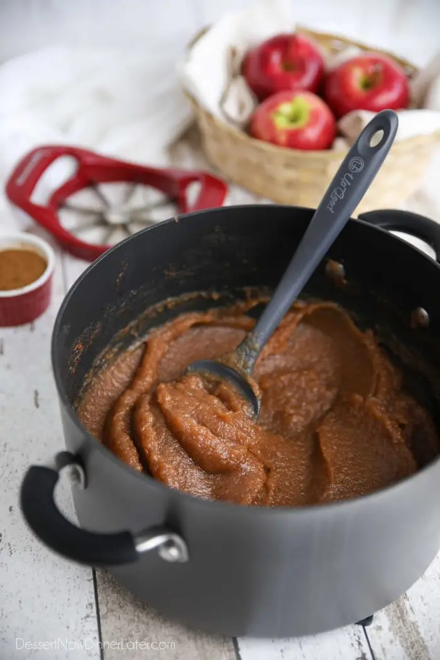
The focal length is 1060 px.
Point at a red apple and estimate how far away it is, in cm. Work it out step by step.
Pixel: (294, 121)
Edges: (252, 116), (335, 126)
Span in the image = sqrt((335 - 252)^2 + (126 - 116)^2) = 84 px
Real span ≈ 6.9 cm
Distance from the camera = focal length * real span / span in the image = 1060 * 6.9 / 84 = 87.1 cm
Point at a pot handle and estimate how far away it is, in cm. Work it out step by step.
Pixel: (83, 539)
Edges: (21, 489), (185, 561)
Span in the image = sqrt((185 - 21)^2 + (561 - 489)^2) = 179 px
Real span ≈ 9.5 cm
Distance from the camera = focal length * real span / span in the image = 1060 * 9.5 / 179 = 56.3 cm
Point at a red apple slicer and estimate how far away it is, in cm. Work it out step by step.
Pixel: (105, 197)
Edges: (5, 193), (224, 197)
Span in the image = sqrt((224 - 5)^2 + (197 - 193)^2) = 219 px
Real span ≈ 18.4 cm
Distance from the camera = focal length * real span / span in the image = 1060 * 18.4 / 219 = 89.1 cm
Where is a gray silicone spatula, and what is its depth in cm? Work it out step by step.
Pixel: (310, 250)
Edges: (231, 379), (395, 113)
Span in the image = sqrt((395 - 231)^2 + (379 - 113)^2) = 312 px
Real span ≈ 20.7 cm
Distance from the camera = focal length * real span / span in the image = 1060 * 20.7 / 312 = 70.3 cm
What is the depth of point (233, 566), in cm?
57.8
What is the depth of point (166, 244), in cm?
73.9
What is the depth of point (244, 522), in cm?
55.5
